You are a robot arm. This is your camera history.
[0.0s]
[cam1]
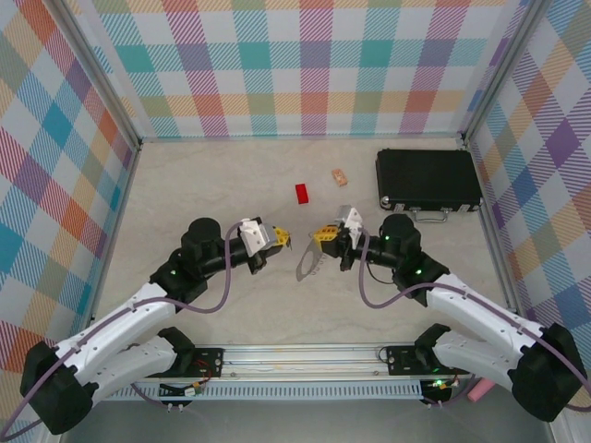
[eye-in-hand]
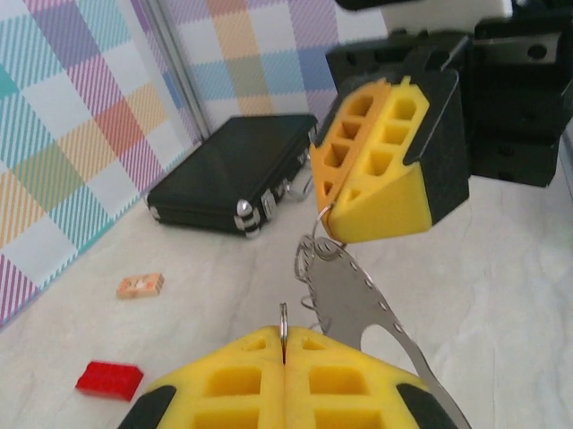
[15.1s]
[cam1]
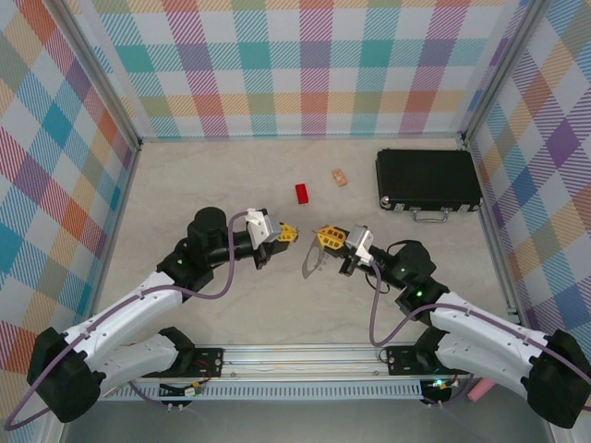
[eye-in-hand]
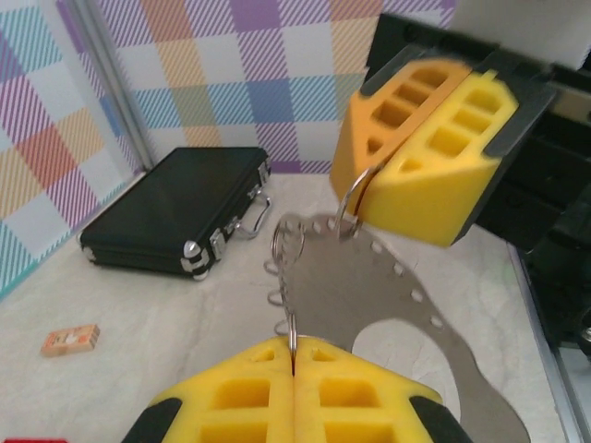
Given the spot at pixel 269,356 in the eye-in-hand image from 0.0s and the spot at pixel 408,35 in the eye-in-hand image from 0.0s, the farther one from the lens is the spot at pixel 408,35 in the eye-in-hand image from 0.0s.
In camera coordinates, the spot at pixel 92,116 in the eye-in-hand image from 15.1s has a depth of 74.5 cm.
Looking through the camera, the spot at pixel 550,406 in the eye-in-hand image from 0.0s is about 28.0 cm away.
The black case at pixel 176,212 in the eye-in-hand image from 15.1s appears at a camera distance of 54.4 cm.
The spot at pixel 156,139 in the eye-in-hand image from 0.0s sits 79.6 cm from the camera.
